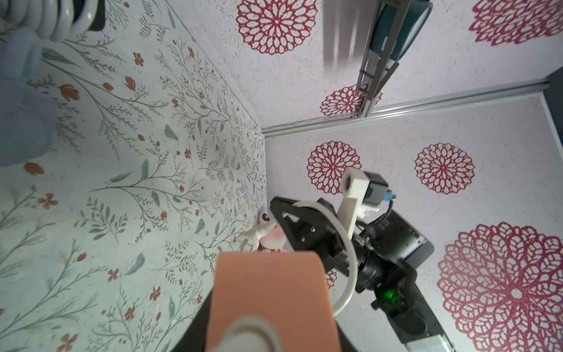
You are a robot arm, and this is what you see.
i need the depth for pixel column 263, row 186
A rough figure will do.
690 mm.
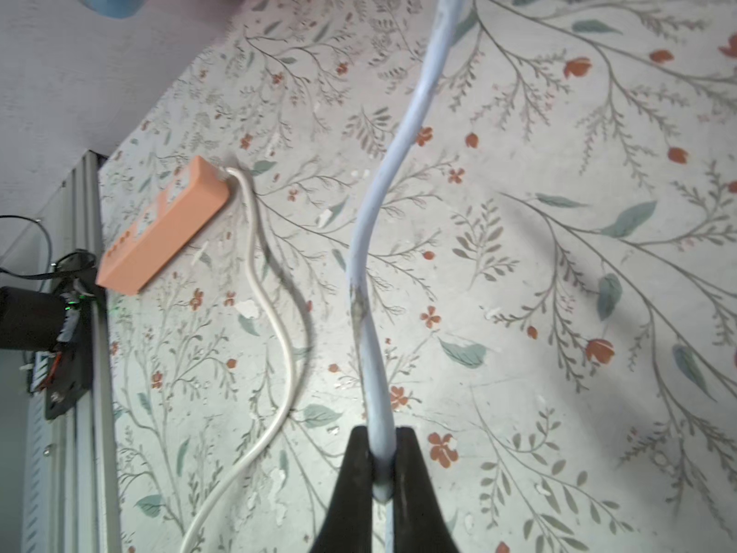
i need the depth for pixel column 429, row 206
A rough figure will do.
215 mm.
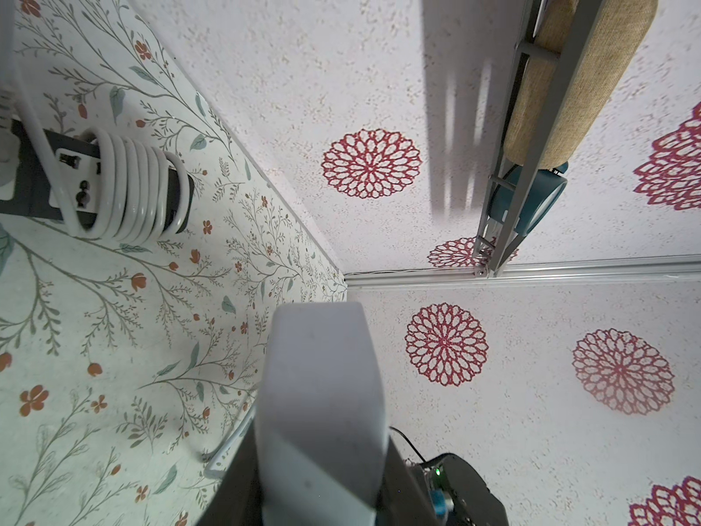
i need the depth for the white coil at column 127, row 192
A rough figure will do.
177 mm.
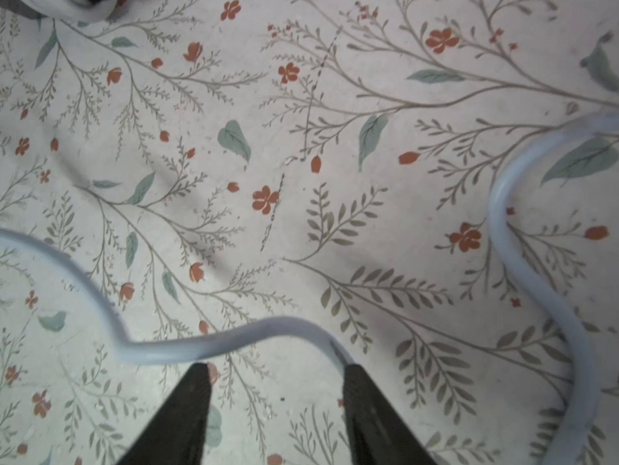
i need the depth for pixel column 29, row 240
A rough figure will do.
196 mm.
